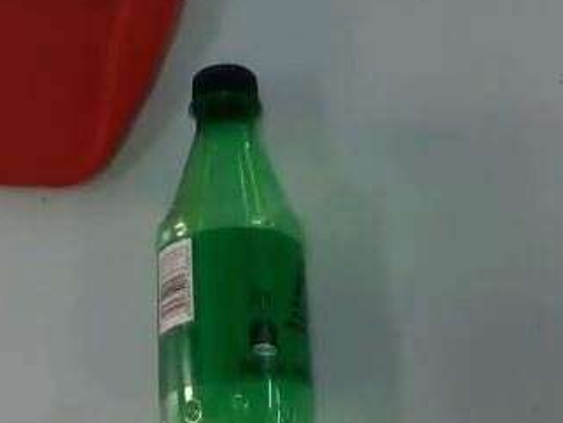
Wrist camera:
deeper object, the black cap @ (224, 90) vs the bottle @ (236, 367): the black cap
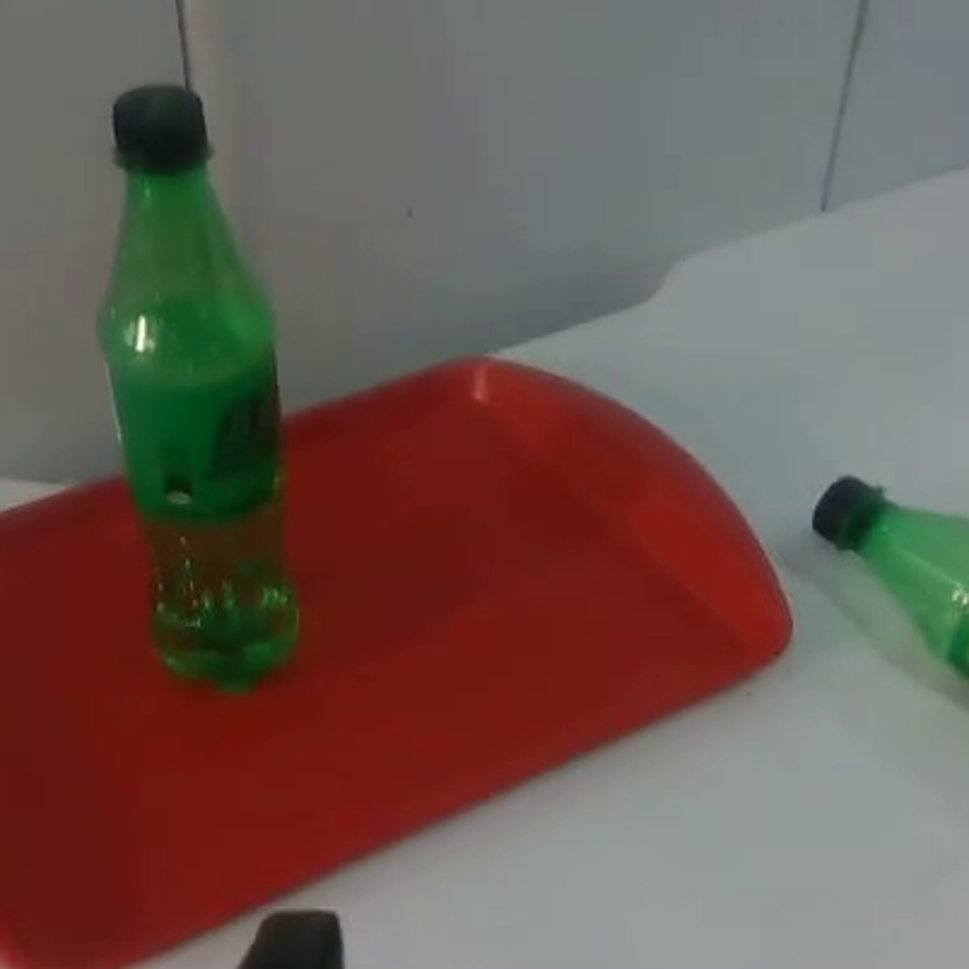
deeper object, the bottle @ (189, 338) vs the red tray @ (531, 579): the red tray
